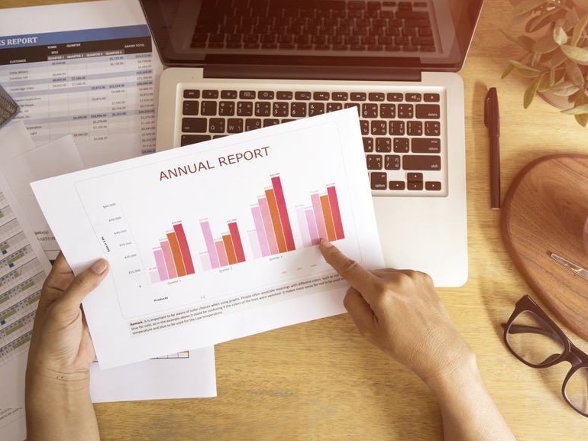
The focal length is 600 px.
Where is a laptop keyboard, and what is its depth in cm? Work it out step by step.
Location: (379, 109)
Endpoints: (182, 98), (443, 144)
Size in pixels = sqrt((443 - 182)^2 + (144 - 98)^2) = 265 px
Physical size: about 26.9 cm
Depth = focal length * physical size / size in pixels = 600 * 26.9 / 265 = 60.9 cm
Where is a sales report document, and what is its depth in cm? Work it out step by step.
Location: (217, 235)
Endpoints: (76, 268), (368, 191)
Size in pixels = sqrt((368 - 76)^2 + (268 - 191)^2) = 302 px
Physical size: about 28.5 cm
Depth = focal length * physical size / size in pixels = 600 * 28.5 / 302 = 56.6 cm
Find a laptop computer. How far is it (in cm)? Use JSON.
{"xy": [324, 37], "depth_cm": 57.5}
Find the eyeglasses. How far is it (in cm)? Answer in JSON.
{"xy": [557, 350], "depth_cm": 58.3}
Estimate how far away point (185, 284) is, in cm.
57.2
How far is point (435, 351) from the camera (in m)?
0.55
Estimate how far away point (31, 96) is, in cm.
62.9
